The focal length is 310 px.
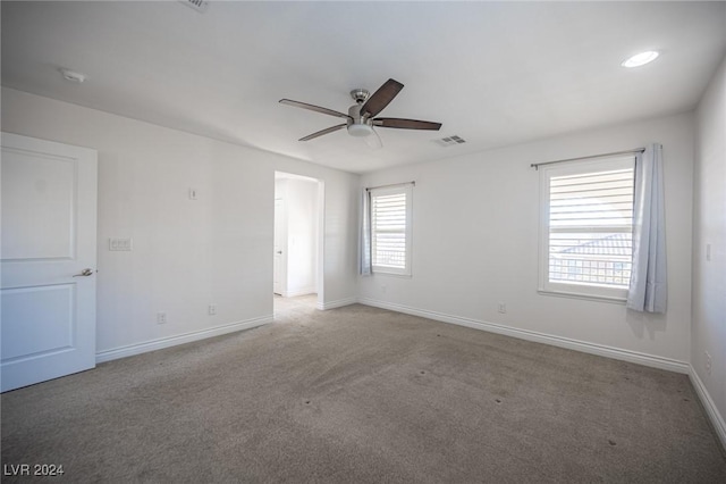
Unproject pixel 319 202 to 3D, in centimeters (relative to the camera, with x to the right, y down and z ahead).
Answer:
(-78, -70, 548)

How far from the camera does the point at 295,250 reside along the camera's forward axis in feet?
22.3

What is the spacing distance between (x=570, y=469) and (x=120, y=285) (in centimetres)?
409

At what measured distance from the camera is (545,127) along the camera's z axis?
3.43m

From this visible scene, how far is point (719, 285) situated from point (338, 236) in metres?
4.62

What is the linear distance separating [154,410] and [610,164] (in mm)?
4888

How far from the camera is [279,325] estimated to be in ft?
14.7

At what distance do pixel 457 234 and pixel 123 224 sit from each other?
4.19 metres

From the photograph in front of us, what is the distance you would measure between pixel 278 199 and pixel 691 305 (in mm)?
6529

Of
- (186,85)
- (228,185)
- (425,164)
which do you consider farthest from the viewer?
(425,164)

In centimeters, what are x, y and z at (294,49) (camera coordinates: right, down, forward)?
(-46, -128, 204)

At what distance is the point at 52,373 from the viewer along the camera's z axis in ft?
8.93

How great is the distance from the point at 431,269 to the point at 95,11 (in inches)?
176

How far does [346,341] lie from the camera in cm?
382

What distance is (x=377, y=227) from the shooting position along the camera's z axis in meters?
5.73

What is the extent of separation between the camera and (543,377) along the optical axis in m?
2.88

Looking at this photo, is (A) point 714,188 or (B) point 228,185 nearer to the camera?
(A) point 714,188

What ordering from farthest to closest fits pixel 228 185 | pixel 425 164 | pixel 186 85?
pixel 425 164 > pixel 228 185 > pixel 186 85

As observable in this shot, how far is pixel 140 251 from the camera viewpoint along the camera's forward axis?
3.35 m

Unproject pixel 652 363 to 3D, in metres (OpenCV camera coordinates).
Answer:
(2.97, 1.24, 3.15)

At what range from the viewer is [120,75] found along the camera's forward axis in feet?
7.88

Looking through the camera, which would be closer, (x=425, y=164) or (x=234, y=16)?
(x=234, y=16)

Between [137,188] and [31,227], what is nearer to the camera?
[31,227]
